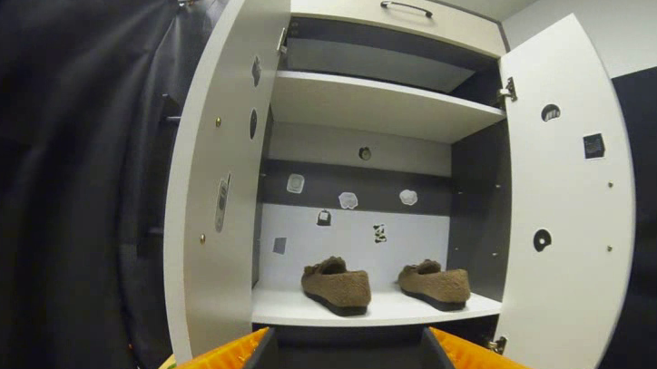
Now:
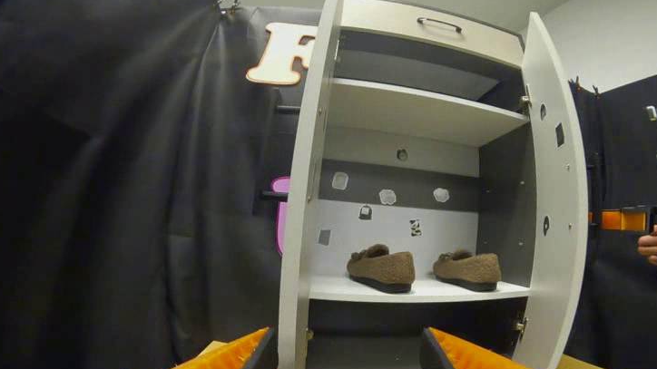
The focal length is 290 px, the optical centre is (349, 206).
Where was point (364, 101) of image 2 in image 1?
[317, 96]
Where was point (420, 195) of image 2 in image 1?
[385, 198]
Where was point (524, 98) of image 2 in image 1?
[502, 91]
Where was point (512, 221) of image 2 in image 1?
[485, 227]
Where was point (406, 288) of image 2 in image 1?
[360, 310]
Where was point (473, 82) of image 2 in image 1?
[445, 72]
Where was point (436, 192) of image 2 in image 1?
[403, 194]
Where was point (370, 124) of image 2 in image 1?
[328, 120]
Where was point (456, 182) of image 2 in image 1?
[426, 183]
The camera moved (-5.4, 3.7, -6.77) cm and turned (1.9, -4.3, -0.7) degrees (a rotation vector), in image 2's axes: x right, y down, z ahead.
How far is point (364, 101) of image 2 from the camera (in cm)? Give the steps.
Same point in image 1: (317, 96)
Lens distortion: too large to triangulate
Depth: about 61.6 cm
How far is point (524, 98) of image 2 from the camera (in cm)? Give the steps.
Same point in image 1: (502, 91)
Lens distortion: too large to triangulate
Depth: about 55.2 cm
